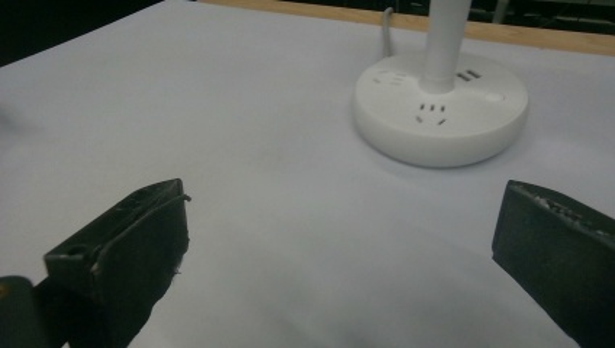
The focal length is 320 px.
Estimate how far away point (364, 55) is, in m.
0.332
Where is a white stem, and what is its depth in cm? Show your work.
Position in the image: (437, 61)
Edges: (427, 42), (458, 48)
Span in pixels = sqrt((458 - 427)^2 + (48 - 42)^2) = 32 px
True span: about 2.0 cm
Depth = focal length * true span / span in pixels = 320 * 2.0 / 32 = 20.0 cm
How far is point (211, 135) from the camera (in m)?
0.265
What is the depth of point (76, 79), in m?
0.376
